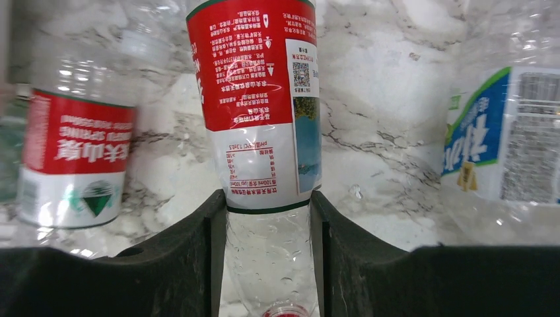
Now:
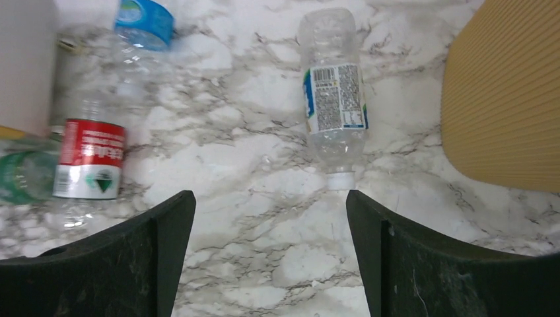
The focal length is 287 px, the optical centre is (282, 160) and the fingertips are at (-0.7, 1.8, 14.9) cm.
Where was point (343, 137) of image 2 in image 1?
[548, 221]
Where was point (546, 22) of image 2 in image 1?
out of view
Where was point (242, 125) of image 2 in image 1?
[326, 131]
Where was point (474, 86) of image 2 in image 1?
out of view
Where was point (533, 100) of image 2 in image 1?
out of view
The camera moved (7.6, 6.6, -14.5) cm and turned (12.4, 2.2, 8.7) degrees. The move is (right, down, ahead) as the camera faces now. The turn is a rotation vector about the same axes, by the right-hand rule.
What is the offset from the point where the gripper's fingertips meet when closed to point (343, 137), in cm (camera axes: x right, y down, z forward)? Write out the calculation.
Match in image 1: (548, 221)
Lens distortion: small
Corrected for the turn = (548, 221) rotated by (-12.4, -2.2, -8.7) degrees = (553, 244)
Shift in x = 553 - 343 = 210 px
Pixels from centre = 553 - 282 = 271 px
Depth = (focal length · move right - pixels from centre · move ahead) / shift = (287 · 7.6 - 271 · (-14.5)) / 210 = (2181.2 - (-3929.5)) / 210 = 6110.7 / 210 = 29.1 cm
Right of the camera = (x - centre x) · depth / focal length = (343 - 282) · 29.1 / 287 = 6.2 cm
Down from the camera = (y - centre y) · depth / focal length = (137 - 160) · 29.1 / 287 = -2.3 cm
Offset = (right, down, depth) - fingertips = (6.2, -2.3, 29.1) - (-0.7, 1.8, 14.9) = (6.9, -4.1, 14.2) cm
Between the fingers? no
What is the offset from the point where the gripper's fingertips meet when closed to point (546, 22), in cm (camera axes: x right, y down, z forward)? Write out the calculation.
Match in image 1: out of view, so can't triangulate
Depth ≈ 17.9 cm
Right of the camera ≈ 16.7 cm
Down from the camera ≈ -8.7 cm
Offset = (right, down, depth) - fingertips = (16.7, -8.7, 17.9) - (-0.7, 1.8, 14.9) = (17.4, -10.5, 3.0) cm
Between the fingers? no
